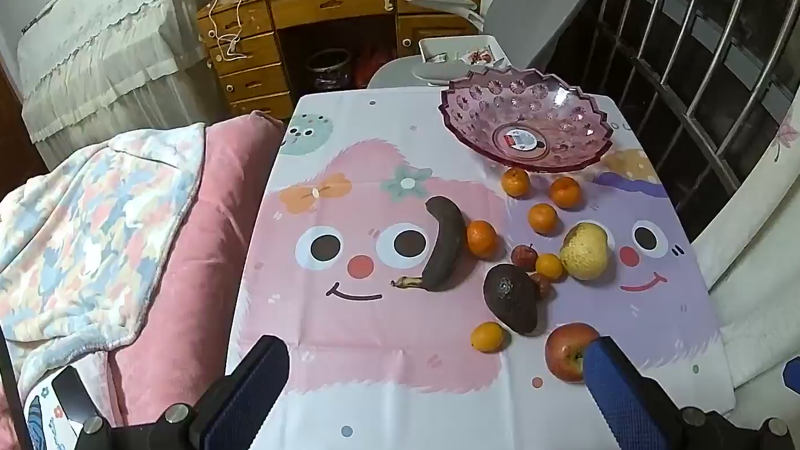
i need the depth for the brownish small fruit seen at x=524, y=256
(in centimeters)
Maybe 41.7 centimeters.
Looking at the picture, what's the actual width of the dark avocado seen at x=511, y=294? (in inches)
2.3 inches or so.
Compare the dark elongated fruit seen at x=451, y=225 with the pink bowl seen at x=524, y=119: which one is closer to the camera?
Looks like the dark elongated fruit.
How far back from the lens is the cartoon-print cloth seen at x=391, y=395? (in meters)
Somewhere near 0.350 meters.
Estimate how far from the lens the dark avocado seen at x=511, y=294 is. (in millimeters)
Roughly 365 millimeters from the viewpoint.
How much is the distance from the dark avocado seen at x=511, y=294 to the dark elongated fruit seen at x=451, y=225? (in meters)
Looks like 0.112 meters.
